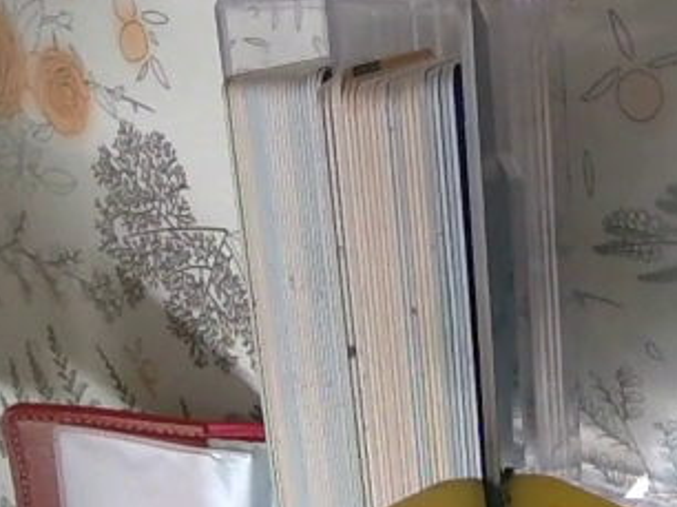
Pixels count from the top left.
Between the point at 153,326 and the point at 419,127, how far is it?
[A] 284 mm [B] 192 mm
[B]
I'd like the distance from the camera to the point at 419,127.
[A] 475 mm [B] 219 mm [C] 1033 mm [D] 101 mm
[D]
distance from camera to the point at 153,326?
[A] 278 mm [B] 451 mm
[A]
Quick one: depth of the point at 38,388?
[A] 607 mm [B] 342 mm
[B]
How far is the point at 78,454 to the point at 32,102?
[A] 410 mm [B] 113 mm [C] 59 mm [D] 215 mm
[B]
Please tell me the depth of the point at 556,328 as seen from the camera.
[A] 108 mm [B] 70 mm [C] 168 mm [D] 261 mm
[C]
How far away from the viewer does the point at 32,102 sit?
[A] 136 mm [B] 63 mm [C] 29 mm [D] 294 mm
[D]
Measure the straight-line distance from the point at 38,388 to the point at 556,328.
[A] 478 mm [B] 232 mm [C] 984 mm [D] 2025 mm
[B]
